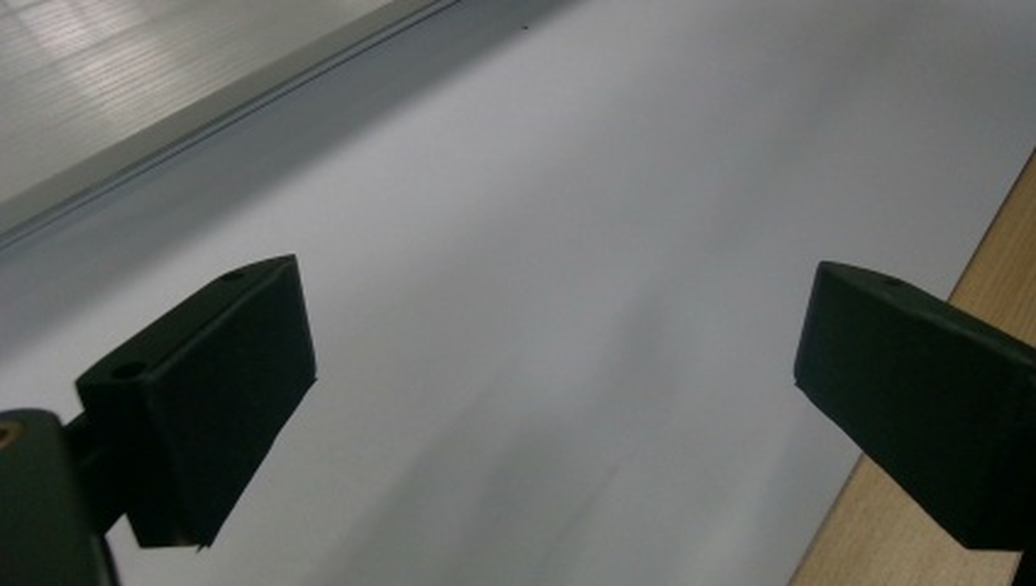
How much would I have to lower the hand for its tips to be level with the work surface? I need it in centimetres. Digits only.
4.4
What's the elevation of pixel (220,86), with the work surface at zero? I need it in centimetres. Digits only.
1.5
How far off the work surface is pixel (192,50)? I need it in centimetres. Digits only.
1.5
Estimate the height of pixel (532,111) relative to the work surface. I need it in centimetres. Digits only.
0.0
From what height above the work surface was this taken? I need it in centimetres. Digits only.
13.8
